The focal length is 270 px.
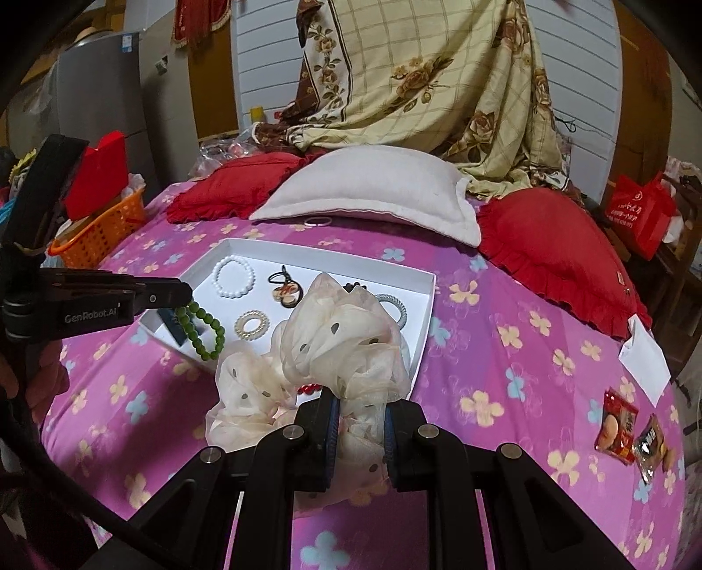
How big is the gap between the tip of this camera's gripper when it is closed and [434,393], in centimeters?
14.5

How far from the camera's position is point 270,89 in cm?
90.8

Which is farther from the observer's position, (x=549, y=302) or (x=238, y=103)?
(x=238, y=103)

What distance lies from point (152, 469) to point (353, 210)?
46.1cm

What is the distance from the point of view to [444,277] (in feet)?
1.225

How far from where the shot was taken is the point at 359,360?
0.326 ft

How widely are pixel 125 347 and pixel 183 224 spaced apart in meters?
0.396

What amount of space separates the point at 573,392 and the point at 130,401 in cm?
52.1

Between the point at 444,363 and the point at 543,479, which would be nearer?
the point at 543,479

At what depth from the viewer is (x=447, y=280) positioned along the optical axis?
0.370 meters

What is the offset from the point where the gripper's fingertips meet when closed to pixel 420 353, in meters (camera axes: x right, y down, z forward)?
(0.060, 0.003, 0.114)

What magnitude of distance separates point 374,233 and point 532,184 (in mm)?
727

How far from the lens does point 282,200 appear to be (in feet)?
1.576

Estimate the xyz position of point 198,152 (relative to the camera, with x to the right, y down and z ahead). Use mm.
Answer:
(-933, -956, 1224)

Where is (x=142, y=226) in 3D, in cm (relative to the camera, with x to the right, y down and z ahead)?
(-57.8, -23.2, 54.9)

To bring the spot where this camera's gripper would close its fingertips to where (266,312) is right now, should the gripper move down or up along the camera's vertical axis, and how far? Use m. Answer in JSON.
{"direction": "up", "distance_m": 0.035}

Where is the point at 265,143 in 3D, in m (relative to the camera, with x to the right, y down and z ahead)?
(-0.330, -0.631, 0.836)

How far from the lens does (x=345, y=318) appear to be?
0.343 feet

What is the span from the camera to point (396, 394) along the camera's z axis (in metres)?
0.100

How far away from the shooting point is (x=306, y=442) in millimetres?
73

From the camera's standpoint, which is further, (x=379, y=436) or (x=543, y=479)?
(x=379, y=436)

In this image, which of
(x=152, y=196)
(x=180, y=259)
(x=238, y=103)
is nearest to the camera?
(x=180, y=259)

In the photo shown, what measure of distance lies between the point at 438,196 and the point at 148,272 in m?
0.550

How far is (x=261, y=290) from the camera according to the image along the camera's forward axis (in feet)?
1.174

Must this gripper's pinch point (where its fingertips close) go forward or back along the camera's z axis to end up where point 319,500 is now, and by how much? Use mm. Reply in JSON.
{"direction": "back", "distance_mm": 40}

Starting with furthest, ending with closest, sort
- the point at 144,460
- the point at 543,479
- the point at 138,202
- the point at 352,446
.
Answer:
the point at 138,202, the point at 144,460, the point at 352,446, the point at 543,479

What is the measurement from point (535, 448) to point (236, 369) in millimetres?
261
